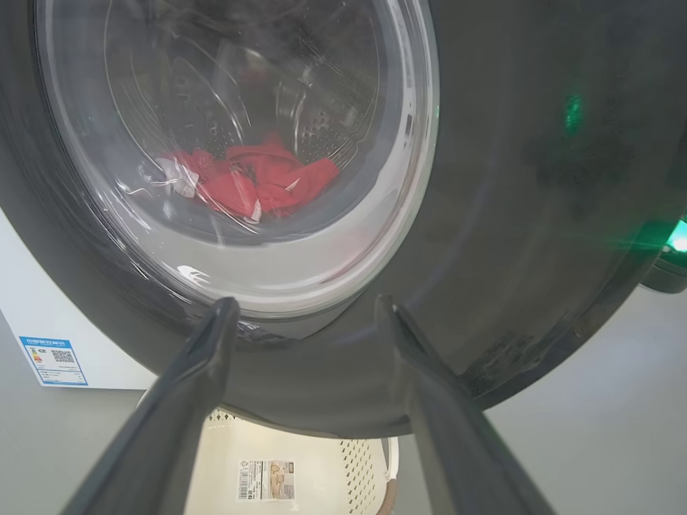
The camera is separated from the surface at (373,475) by 42.0 cm.
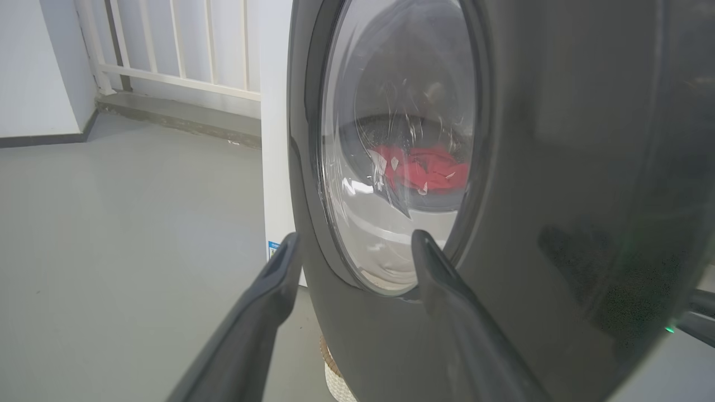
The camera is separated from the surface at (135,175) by 105.6 cm.
